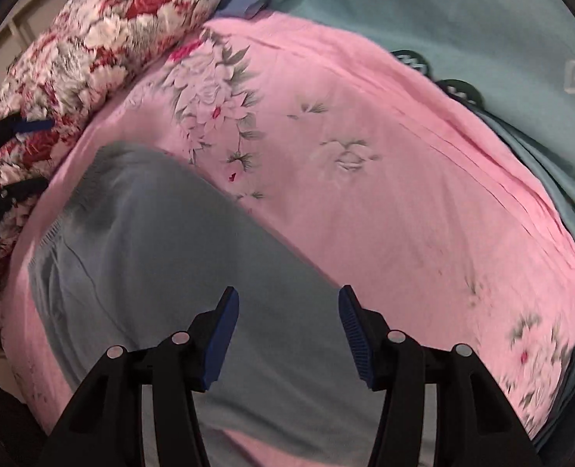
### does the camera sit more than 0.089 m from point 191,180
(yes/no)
yes

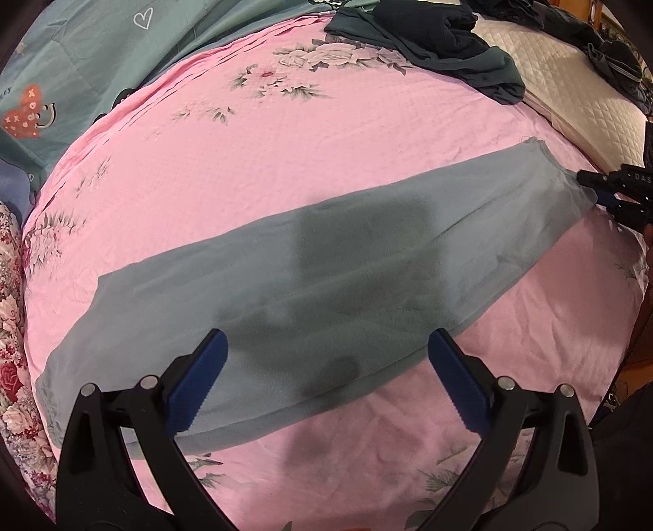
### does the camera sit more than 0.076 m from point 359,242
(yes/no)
yes

